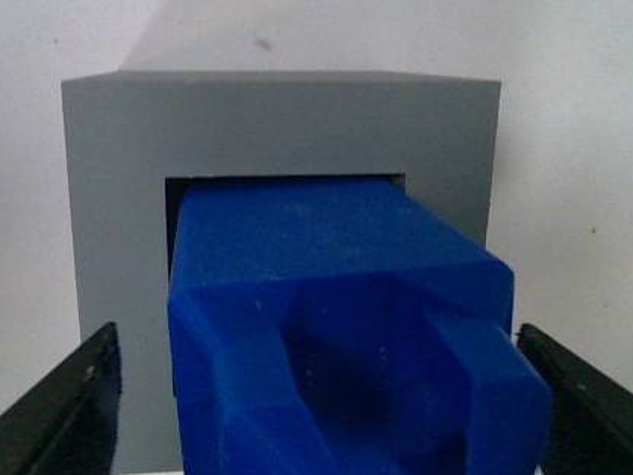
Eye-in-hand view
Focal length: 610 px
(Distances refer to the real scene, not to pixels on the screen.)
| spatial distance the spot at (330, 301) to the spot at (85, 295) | 7 cm. |
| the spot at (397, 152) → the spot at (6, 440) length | 9 cm. |
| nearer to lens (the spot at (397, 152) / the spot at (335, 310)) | The spot at (335, 310). |
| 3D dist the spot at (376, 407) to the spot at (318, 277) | 2 cm. |
